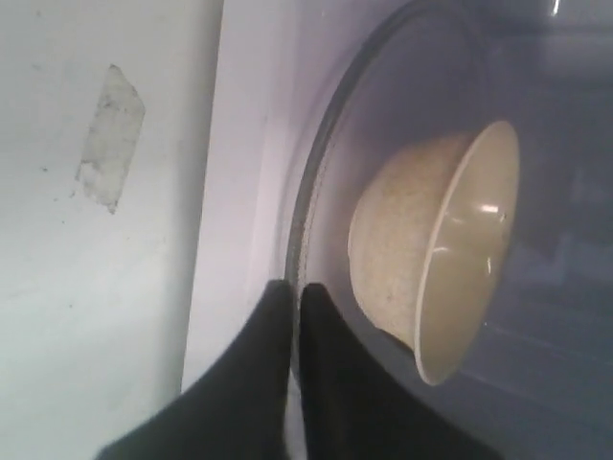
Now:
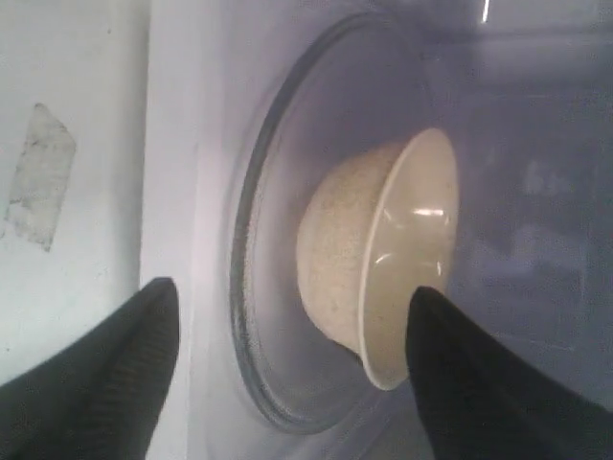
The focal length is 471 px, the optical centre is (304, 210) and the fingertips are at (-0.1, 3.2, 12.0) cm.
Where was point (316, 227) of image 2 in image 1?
[375, 213]
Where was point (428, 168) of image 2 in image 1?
[491, 161]
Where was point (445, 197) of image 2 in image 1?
[503, 194]
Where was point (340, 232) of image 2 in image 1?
[401, 221]
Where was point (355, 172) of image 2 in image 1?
[420, 159]
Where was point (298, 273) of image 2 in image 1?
[351, 260]
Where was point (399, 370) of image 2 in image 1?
[445, 368]
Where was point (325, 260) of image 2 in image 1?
[383, 248]
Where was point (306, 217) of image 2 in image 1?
[363, 202]
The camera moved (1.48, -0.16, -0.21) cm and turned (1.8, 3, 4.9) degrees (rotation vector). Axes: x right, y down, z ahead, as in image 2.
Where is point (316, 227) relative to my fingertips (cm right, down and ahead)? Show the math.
In image 1: (375, 213)
Lens distortion: small
Without the rotation = (375, 213) rotated by (-1.8, -3, -4.9) degrees = (351, 223)
Disparity in x = 351 - 316 = 35 px
Pixels from centre = 351 - 304 = 47 px
Depth = (focal length × move right - pixels from centre × move ahead) / disparity = (471 × 1.48 - 47 × (-0.21)) / 35 = (697.08 - (-9.87)) / 35 = 706.95 / 35 = 20.2 cm
Right of the camera = (x - centre x) × depth / focal length = (316 - 304) × 20.2 / 471 = 0.5 cm
Down from the camera = (y - centre y) × depth / focal length = (227 - 210) × 20.2 / 471 = 0.7 cm
From the fingertips = (right, down, depth) - fingertips = (0.5, 0.7, 20.2) - (-0.1, 3.2, 12.0) = (0.6, -2.5, 8.2) cm
Between the fingers? no
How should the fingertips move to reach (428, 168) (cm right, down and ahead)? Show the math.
In image 1: (491, 161)
Lens distortion: small
Without the rotation = (491, 161) rotated by (-1.8, -3, -4.9) degrees = (458, 162)
Disparity in x = 458 - 428 = 30 px
Pixels from centre = 458 - 304 = 154 px
Depth = (focal length × move right - pixels from centre × move ahead) / disparity = (471 × 1.48 - 154 × (-0.21)) / 30 = (697.08 - (-32.34)) / 30 = 729.42 / 30 = 24.3 cm
Right of the camera = (x - centre x) × depth / focal length = (428 - 304) × 24.3 / 471 = 6.4 cm
Down from the camera = (y - centre y) × depth / focal length = (168 - 210) × 24.3 / 471 = -2.2 cm
From the fingertips = (right, down, depth) - fingertips = (6.4, -2.2, 24.3) - (-0.1, 3.2, 12.0) = (6.5, -5.4, 12.3) cm
Between the fingers? no
